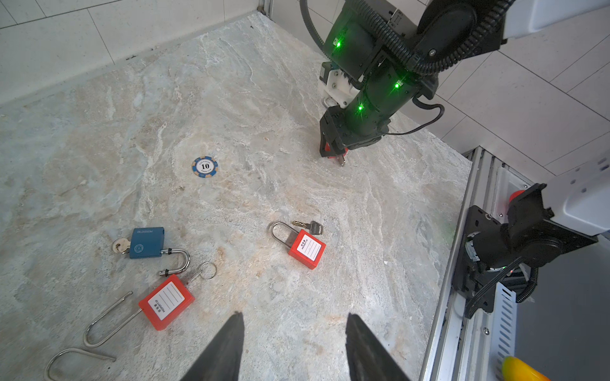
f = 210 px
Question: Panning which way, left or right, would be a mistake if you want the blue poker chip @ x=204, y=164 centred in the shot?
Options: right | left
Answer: right

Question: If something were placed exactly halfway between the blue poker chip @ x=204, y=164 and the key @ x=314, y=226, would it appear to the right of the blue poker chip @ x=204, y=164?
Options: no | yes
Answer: yes

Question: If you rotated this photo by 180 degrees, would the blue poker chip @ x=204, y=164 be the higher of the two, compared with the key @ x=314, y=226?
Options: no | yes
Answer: no

